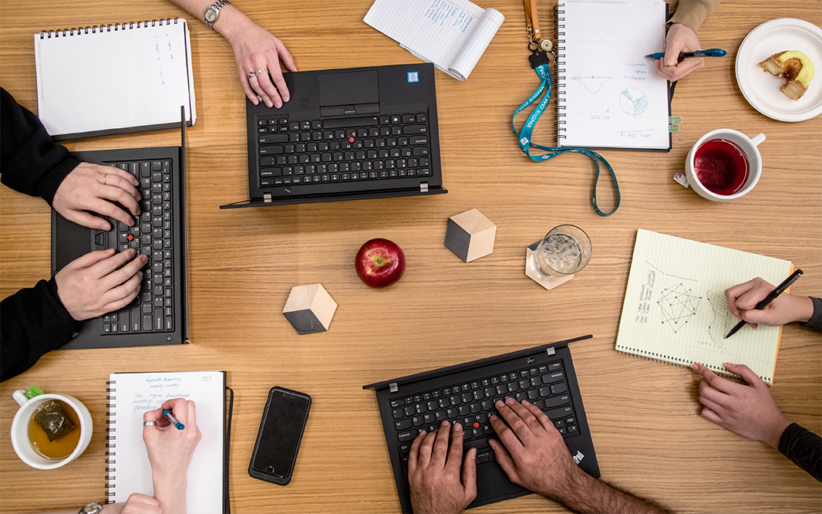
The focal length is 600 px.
Hey, how wide's the black smartphone at pixel (279,436)? Tell me briefly.
Maybe 0.065m.
Hey, how wide's the yellow notepad with sketch at pixel (695,304)? Tell me briefly.
Maybe 0.267m.
Please give distance of the laptop keyboard at pixel (483,406) from the yellow notepad with sketch at pixel (695,304). Tell me briefly.
0.388m or so.
Give me a length estimate for the laptop keyboard at pixel (483,406). Tell me briefly.
Best guess, 0.285m.
If you stretched a string from the black smartphone at pixel (279,436) straight to the black laptop at pixel (477,406), how long would it be? Tell me briefly.
Around 0.319m.
Tell me the actual length of the black laptop at pixel (477,406). Tell me briefly.
Estimated 0.323m.
How long would the black smartphone at pixel (279,436) be if I held it up to a ruler? Answer in a sentence.
I make the black smartphone at pixel (279,436) about 0.149m.
camera to the black laptop at pixel (477,406) distance pls
Answer in a sentence.
It's 0.962m away.
